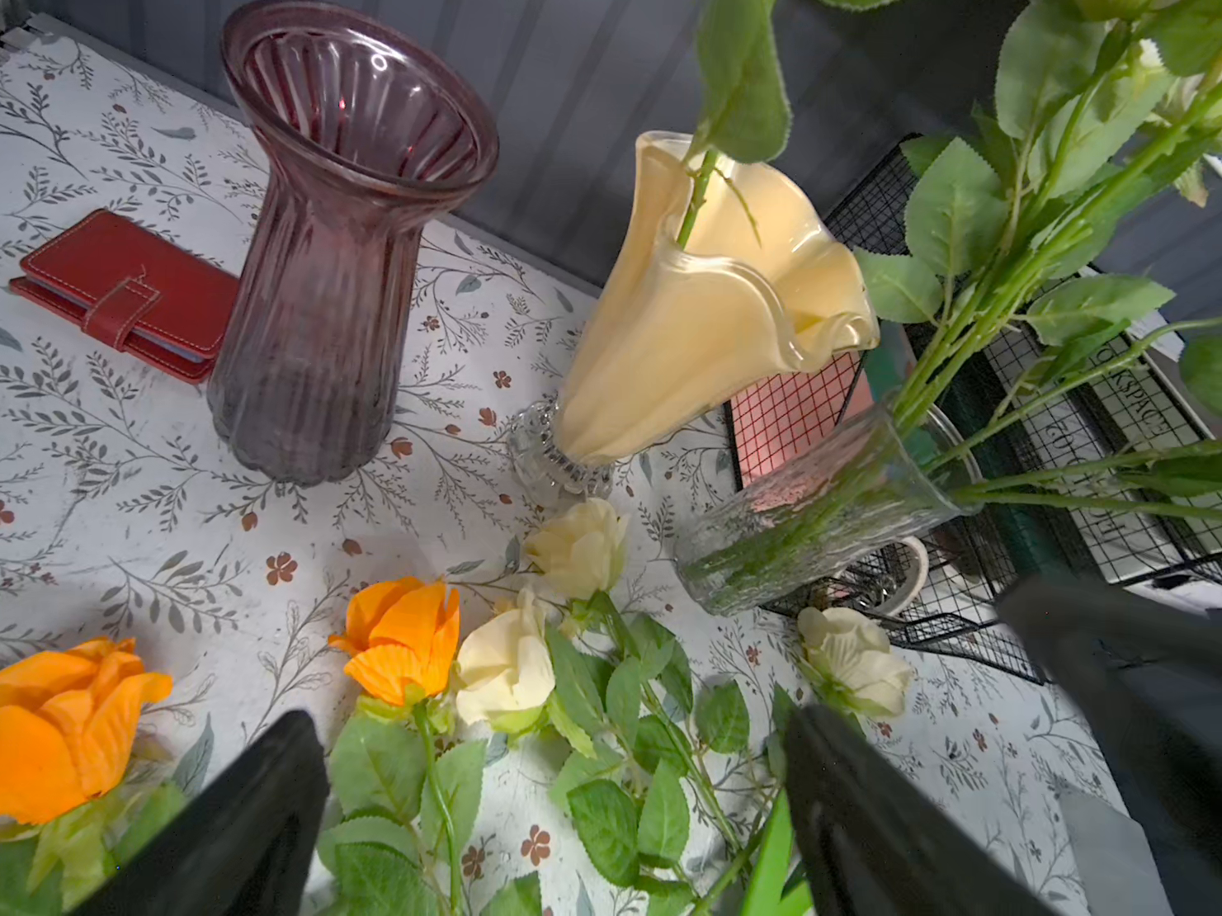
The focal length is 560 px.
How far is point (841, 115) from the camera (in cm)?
46.2
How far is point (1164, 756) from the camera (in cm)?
12.4
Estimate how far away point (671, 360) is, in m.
0.286
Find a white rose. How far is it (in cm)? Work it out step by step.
Position in the image: (575, 550)
Endpoints: (561, 516), (612, 586)
Span in pixels = √((612 − 561)² + (586 − 516)²) = 87 px
Actual span ≈ 5.6 cm
Depth = focal length × actual span / span in pixels = 560 × 5.6 / 87 = 36.0 cm
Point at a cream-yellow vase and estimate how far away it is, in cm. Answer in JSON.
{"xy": [745, 309], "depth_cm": 24.3}
